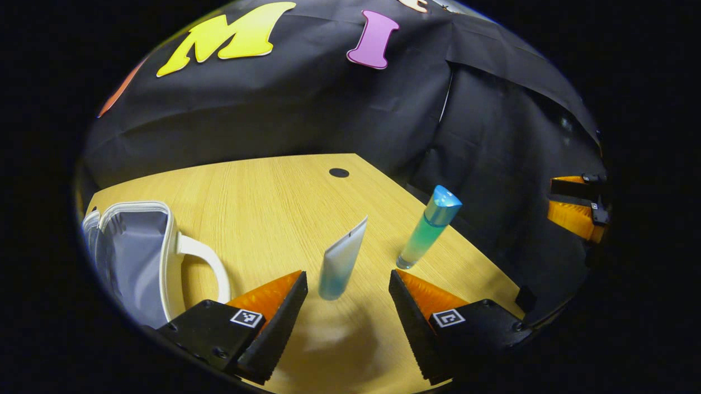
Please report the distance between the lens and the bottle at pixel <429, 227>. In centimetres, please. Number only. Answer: 18.4
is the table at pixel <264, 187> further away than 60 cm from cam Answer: no
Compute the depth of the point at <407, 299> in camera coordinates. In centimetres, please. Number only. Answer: 9.4
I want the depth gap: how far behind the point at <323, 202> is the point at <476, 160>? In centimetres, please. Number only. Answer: 29.5
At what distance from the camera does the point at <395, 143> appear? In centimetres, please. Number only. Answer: 66.1
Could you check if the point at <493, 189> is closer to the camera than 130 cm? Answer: yes
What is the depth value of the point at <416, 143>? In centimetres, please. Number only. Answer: 67.6
